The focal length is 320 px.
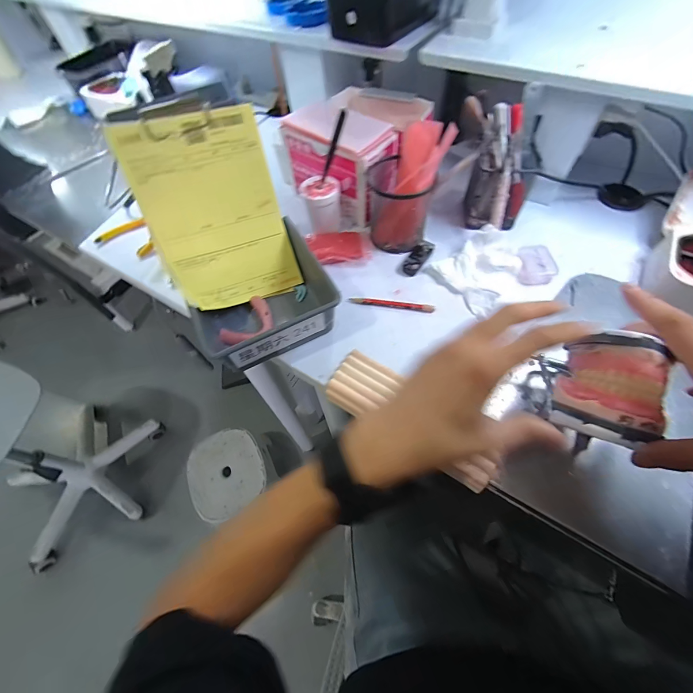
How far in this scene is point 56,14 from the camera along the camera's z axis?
31.99 inches

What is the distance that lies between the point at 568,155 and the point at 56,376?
225.3 centimetres

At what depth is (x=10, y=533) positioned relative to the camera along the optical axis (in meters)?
1.20

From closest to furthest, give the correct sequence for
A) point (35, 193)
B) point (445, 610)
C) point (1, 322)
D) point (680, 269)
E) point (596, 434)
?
point (596, 434)
point (680, 269)
point (445, 610)
point (35, 193)
point (1, 322)

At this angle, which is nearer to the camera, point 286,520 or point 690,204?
point 286,520

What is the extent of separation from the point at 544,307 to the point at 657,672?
1.521 ft

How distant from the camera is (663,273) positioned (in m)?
0.39

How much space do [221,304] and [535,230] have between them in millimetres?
522

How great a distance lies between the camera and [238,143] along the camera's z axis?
1.194ft

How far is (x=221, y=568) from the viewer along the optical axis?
0.755 feet

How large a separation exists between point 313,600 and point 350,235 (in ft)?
3.29

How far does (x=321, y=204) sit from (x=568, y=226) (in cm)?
41.7

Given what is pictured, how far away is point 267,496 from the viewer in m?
0.27

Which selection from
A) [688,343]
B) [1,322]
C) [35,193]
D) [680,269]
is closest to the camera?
[688,343]

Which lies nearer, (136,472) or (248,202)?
(248,202)

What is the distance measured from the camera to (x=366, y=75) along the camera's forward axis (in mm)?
574

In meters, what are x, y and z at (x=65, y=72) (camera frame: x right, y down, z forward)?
(-0.712, -0.694, 0.817)

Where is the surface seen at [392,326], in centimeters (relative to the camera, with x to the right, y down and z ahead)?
(5.9, -2.6, 41.6)

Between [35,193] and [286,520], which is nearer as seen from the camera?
[286,520]

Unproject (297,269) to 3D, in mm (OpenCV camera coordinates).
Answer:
(-66, -105, 439)

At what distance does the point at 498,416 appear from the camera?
344mm

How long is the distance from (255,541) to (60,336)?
6.737 ft

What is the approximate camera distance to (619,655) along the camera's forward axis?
0.39 m
